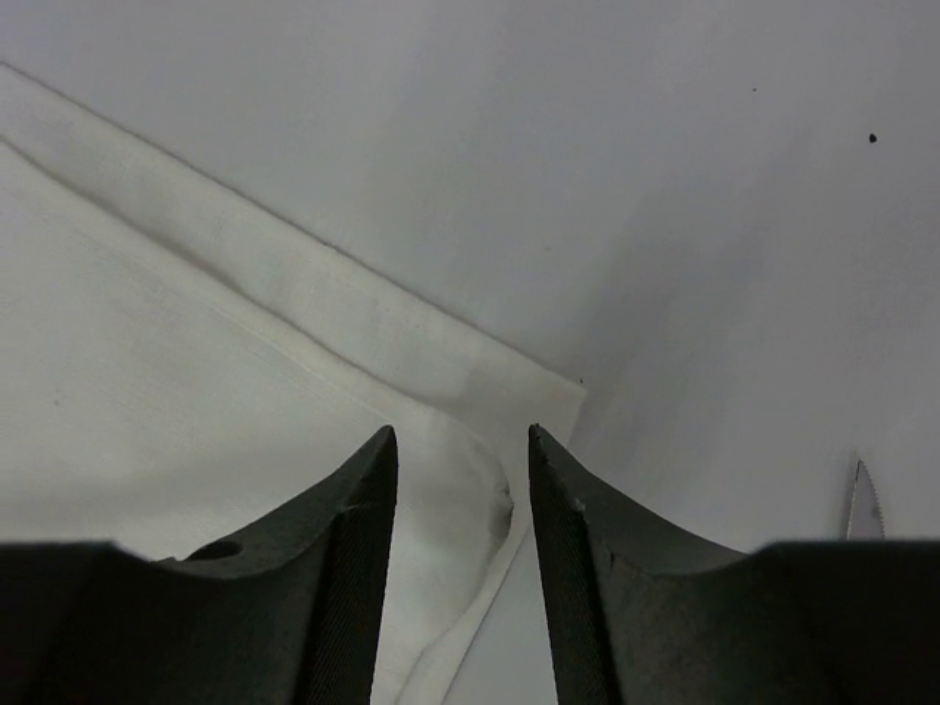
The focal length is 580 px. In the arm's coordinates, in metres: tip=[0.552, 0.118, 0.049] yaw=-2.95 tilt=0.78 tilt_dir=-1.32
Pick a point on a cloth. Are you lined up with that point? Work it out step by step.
Cloth: at (200, 359)
Where the gripper would land, going straight down: (467, 409)
Error right in the image ~ -0.088 m
Error up in the image ~ 0.016 m
Image right, in the arm's axes = (cos(yaw), sin(yaw)) = (cos(-2.95), sin(-2.95)) = (-0.982, -0.190)
Image up, in the arm's axes = (-sin(yaw), cos(yaw)) = (0.190, -0.982)
Move = error right * image right + error up * image up = -0.088 * (-0.982, -0.190) + 0.016 * (0.190, -0.982) = (0.089, 0.001) m
Target = tip + move = (0.552, 0.118) + (0.089, 0.001) = (0.641, 0.119) m
Distance to move = sqrt(0.089**2 + 0.001**2) = 0.089 m
Lined up (within 0.02 m)? 0.089 >= 0.02, so no
